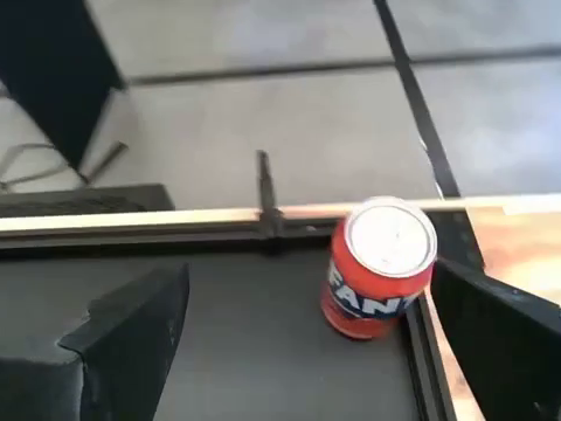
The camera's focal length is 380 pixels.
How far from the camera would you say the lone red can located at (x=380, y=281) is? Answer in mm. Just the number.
223
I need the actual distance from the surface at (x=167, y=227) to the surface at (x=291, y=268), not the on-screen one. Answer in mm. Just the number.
123
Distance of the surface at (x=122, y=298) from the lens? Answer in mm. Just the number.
78
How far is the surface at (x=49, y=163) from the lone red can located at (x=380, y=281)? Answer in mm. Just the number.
1600
